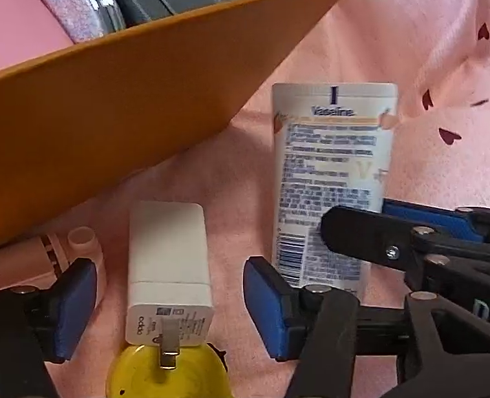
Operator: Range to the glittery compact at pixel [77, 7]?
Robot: 16.5 cm
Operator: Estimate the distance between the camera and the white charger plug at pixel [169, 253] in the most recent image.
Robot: 17.9 cm
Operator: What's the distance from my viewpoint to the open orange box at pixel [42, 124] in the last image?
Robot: 11.4 cm
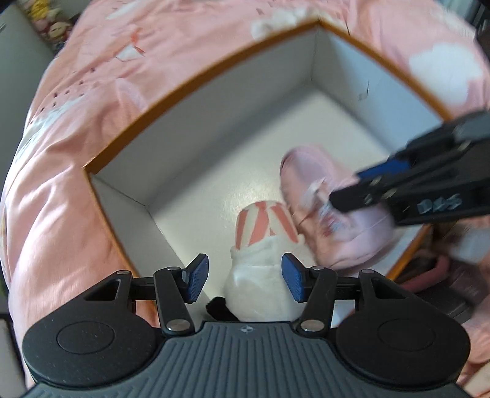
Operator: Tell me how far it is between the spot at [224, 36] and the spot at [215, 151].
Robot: 20.2 cm
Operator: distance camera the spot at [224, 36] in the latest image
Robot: 29.2 cm
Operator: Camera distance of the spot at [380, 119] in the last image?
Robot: 25.1 cm
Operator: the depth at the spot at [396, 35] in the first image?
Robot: 29.4 cm
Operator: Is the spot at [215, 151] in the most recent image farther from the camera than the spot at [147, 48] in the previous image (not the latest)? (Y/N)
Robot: Y
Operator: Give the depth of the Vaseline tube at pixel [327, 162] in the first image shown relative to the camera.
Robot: 19.5 cm
